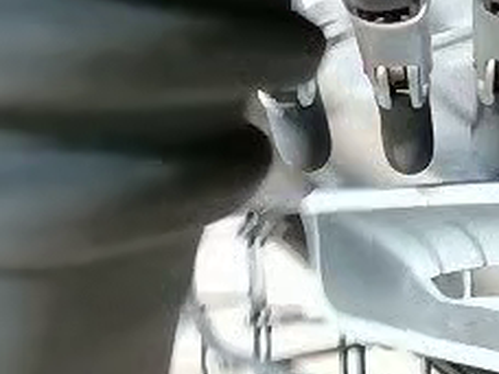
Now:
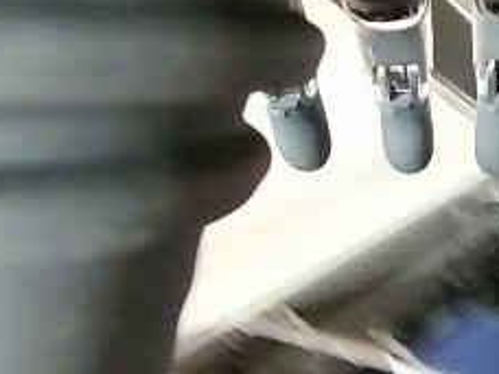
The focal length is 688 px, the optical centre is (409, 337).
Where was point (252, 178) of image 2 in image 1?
on the gripper
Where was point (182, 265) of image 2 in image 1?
on the gripper
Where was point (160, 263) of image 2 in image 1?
on the gripper
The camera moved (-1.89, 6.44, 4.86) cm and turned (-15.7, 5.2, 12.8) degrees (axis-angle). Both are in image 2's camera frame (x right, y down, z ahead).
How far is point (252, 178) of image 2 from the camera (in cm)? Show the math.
In image 1: it moves with the camera, so can't triangulate
Depth ≈ 6.2 cm
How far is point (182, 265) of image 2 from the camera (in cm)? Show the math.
In image 1: it moves with the camera, so can't triangulate
Depth ≈ 6.2 cm
